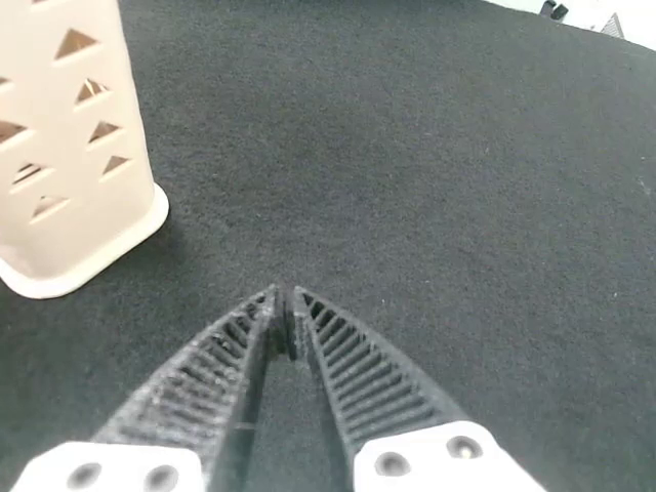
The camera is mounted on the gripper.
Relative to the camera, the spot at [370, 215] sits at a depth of 23.5 centimeters.
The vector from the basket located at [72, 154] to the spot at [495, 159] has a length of 21.8 centimeters.
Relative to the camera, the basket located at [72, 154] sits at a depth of 15.7 centimeters.
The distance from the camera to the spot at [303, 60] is 30.1 centimeters.
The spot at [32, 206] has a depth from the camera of 15.6 centimeters.
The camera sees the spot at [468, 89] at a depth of 30.8 centimeters.
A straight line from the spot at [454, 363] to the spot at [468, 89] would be 19.2 centimeters long.
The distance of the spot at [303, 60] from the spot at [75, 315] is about 20.4 centimeters.
